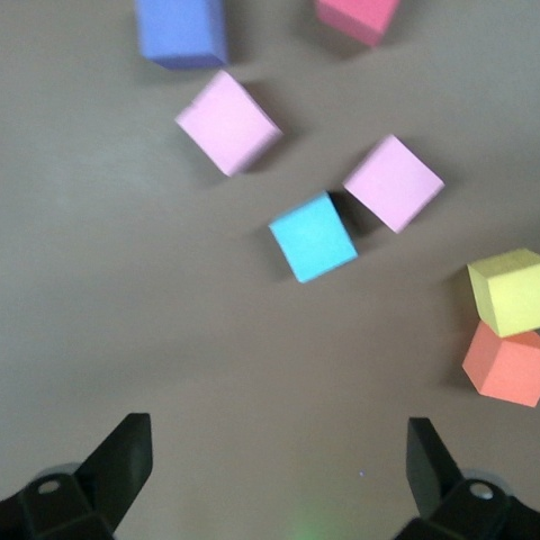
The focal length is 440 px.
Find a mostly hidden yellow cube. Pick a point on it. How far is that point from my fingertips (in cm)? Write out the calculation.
Where the fingertips would meet: pixel (279, 439), depth ≈ 16.4 cm
Mostly hidden yellow cube: pixel (514, 284), depth ≈ 40.0 cm
Forward = object depth − fingertip depth = 40.0 − 16.4 = 23.6 cm
Right of the fingertips ≈ 20.2 cm
Down from the fingertips ≈ -5.4 cm
Total distance = √(forward² + right² + down²) = √(23.6² + 20.2² + (-5.4)²) = 31.5 cm
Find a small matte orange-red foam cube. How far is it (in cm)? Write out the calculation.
Pixel: (510, 368)
Opposite edges: (496, 397), (522, 333)
Apparent size = √((522 − 496)² + (397 − 333)²) = 69 px
Actual size ≈ 6.9 cm
Depth = focal length × actual size ÷ apparent size = 440 × 6.9 ÷ 69 = 44.0 cm
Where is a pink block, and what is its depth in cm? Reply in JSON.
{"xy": [362, 19], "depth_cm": 34.7}
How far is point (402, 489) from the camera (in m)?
0.535
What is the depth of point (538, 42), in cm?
39.8
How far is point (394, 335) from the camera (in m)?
0.482
